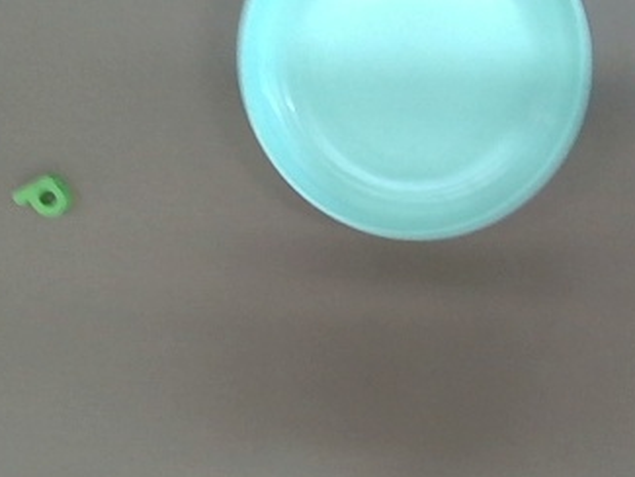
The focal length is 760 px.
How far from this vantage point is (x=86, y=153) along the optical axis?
508 millimetres

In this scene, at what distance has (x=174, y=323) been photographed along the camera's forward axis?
21.23 inches

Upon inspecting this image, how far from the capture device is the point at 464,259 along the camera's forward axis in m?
0.489

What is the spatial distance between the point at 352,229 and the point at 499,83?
131 millimetres

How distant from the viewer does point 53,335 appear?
558mm

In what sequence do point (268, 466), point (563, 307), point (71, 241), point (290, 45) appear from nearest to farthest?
point (290, 45)
point (563, 307)
point (71, 241)
point (268, 466)

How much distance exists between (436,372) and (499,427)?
6.3 cm

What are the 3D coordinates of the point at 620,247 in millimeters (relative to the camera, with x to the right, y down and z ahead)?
(195, 5, 468)

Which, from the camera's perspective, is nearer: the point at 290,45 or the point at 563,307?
the point at 290,45

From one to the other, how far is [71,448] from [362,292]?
26.1 centimetres

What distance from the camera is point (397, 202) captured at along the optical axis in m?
0.472

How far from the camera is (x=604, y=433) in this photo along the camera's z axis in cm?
51.3

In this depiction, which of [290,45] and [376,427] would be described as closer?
[290,45]

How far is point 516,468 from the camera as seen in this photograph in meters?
0.534

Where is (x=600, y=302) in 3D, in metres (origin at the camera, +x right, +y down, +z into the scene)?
(0.188, 0.042, 0.482)

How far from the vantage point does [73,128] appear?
50.4cm

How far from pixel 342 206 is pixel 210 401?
187 millimetres

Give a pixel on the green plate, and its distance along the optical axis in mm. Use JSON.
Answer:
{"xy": [413, 59], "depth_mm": 450}
